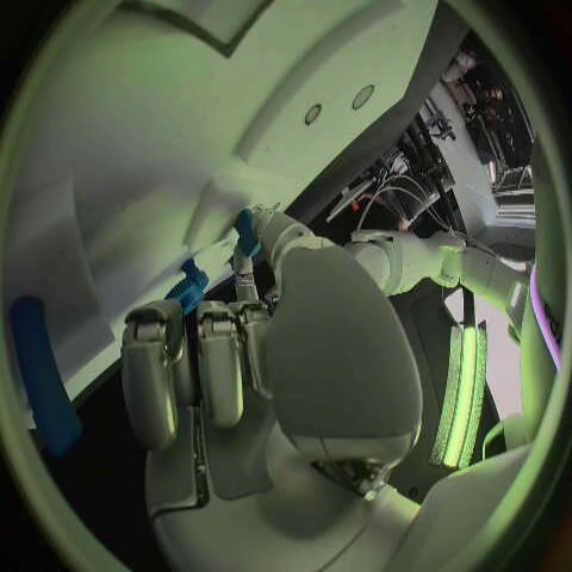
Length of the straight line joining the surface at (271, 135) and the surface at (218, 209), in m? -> 0.050 meters.
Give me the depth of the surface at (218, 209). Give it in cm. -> 9.7 centimeters.
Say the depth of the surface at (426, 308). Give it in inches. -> 69.2 inches.
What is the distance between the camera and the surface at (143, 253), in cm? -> 7.3 centimeters.
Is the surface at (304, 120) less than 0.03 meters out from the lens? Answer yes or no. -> No.
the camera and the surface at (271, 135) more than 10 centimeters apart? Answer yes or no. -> No.
